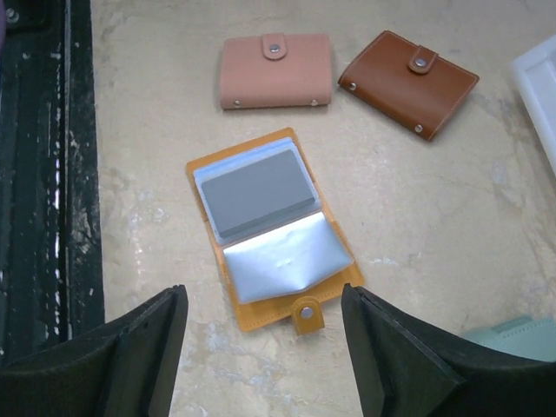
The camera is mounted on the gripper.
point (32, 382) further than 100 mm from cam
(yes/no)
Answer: No.
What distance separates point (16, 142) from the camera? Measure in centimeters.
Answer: 35.8 cm.
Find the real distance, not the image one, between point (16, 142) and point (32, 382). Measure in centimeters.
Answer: 38.7 cm.
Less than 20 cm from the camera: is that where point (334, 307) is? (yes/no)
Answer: No.
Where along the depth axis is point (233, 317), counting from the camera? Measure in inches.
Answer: 11.8 in.
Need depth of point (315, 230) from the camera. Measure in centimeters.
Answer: 31.1 cm.
